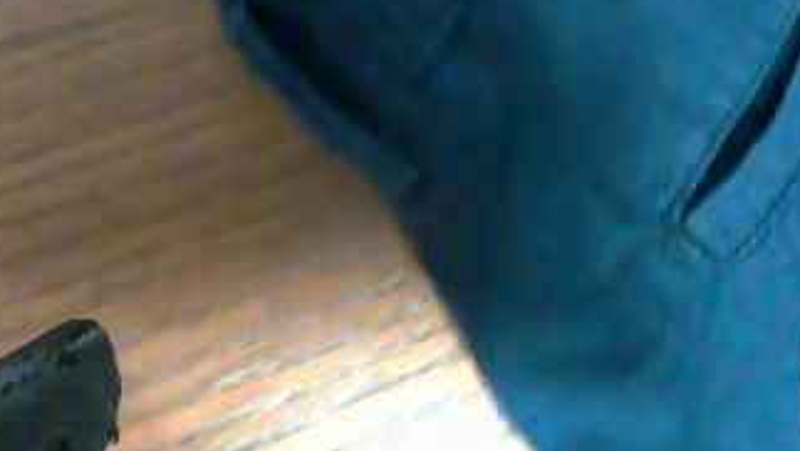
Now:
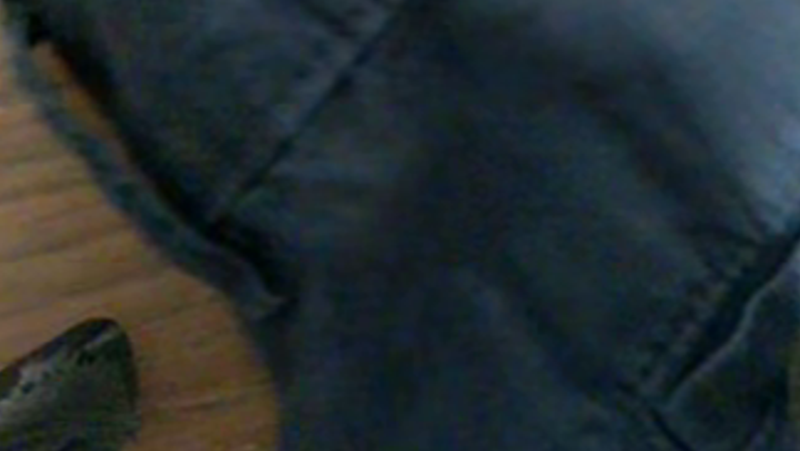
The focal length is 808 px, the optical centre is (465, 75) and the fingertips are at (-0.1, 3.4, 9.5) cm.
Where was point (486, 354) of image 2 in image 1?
[567, 206]
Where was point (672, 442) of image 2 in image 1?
[694, 247]
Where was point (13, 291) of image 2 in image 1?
[227, 183]
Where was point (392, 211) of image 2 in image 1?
[486, 117]
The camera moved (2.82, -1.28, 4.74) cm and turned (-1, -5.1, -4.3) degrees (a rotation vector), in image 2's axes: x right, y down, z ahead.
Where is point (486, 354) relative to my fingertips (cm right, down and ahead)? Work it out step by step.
Same point in image 1: (567, 206)
Lens distortion: small
With the camera's turn undone = (567, 206) rotated by (1, 5.1, 4.3) degrees = (631, 203)
Parallax in y = 203 - 354 = -151 px
Pixels from centre = 203 - 75 = 128 px
Depth = (focal length * move down - pixels from centre * move ahead) / parallax = (808 * (-1.28) - 128 * 4.74) / (-151) = (-1034.24 - 606.72) / (-151) = -1640.96 / (-151) = 10.9 cm
Right of the camera = (x - centre x) * depth / focal length = (486 - 465) * 10.9 / 808 = 0.3 cm
Down from the camera = (y - centre y) * depth / focal length = (354 - 75) * 10.9 / 808 = 3.8 cm
Offset = (right, down, depth) - fingertips = (0.3, 3.8, 10.9) - (-0.1, 3.4, 9.5) = (0.4, 0.4, 1.4) cm
Between the fingers? maybe
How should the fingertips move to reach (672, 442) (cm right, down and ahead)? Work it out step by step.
Same point in image 1: (694, 247)
Lens distortion: small
With the camera's turn undone = (694, 247) rotated by (1, 5.1, 4.3) degrees = (759, 257)
Parallax in y = 257 - 442 = -185 px
Pixels from centre = 257 - 75 = 182 px
Depth = (focal length * move down - pixels from centre * move ahead) / parallax = (808 * (-1.28) - 182 * 4.74) / (-185) = (-1034.24 - 862.68) / (-185) = -1896.92 / (-185) = 10.3 cm
Right of the camera = (x - centre x) * depth / focal length = (672 - 465) * 10.3 / 808 = 2.6 cm
Down from the camera = (y - centre y) * depth / focal length = (442 - 75) * 10.3 / 808 = 4.7 cm
Offset = (right, down, depth) - fingertips = (2.6, 4.7, 10.3) - (-0.1, 3.4, 9.5) = (2.7, 1.3, 0.8) cm
Between the fingers? maybe
